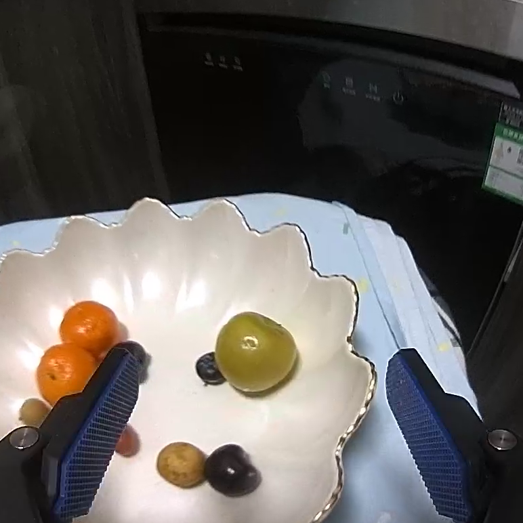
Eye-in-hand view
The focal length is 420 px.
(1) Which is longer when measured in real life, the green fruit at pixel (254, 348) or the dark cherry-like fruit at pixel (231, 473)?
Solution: the green fruit
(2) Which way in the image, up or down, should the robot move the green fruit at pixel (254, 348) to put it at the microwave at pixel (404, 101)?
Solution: up
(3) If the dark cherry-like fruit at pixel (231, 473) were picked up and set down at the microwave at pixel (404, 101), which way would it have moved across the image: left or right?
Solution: right
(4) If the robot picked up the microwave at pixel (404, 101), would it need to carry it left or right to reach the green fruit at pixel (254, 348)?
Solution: left
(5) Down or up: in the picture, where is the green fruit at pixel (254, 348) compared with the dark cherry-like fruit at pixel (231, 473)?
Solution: up
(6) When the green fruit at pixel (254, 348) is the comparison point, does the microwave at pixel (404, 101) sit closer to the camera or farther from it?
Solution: farther
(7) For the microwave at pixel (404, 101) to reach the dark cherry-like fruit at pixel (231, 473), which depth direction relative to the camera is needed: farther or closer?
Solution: closer
